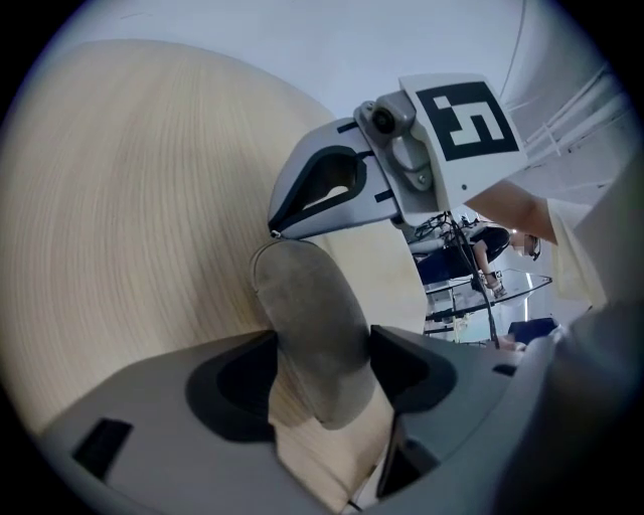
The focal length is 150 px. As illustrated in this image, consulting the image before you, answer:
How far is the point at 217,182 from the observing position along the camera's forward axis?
13.1 centimetres

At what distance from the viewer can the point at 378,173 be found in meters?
0.11

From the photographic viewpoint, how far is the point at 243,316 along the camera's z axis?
0.12 metres

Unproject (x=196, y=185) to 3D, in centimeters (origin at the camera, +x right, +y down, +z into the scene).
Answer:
(-12.5, -6.9, 11.5)

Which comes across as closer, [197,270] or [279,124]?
[197,270]

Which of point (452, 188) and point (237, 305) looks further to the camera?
point (237, 305)

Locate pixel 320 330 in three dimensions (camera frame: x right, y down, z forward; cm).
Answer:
(-0.2, 4.7, 9.0)

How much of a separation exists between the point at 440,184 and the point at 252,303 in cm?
17.7

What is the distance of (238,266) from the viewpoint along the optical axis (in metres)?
0.13

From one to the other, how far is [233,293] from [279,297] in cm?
5.3

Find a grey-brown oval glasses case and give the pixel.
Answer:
(308, 322)

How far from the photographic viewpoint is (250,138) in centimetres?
17.8

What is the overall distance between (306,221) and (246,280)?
0.07 metres

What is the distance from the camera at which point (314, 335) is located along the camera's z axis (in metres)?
0.09

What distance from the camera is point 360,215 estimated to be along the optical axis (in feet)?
0.38

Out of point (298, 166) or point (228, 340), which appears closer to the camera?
point (228, 340)

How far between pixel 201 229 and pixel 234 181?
0.231 ft

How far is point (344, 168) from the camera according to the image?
128 mm
